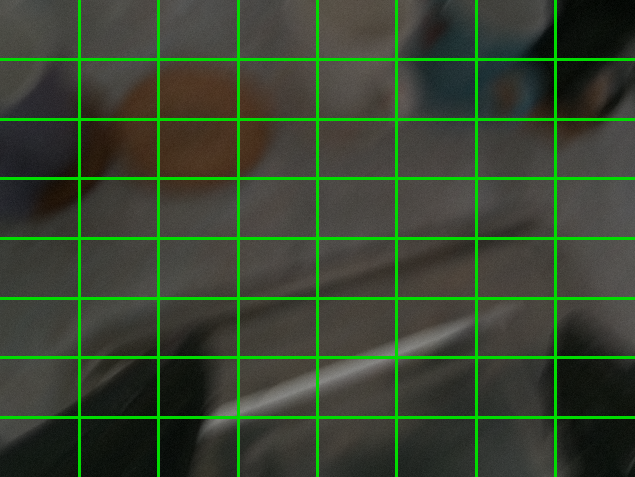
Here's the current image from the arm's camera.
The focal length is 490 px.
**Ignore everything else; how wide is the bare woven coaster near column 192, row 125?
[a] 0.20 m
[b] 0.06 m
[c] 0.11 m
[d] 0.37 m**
c

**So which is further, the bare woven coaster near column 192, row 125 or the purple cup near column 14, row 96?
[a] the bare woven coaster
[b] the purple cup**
a

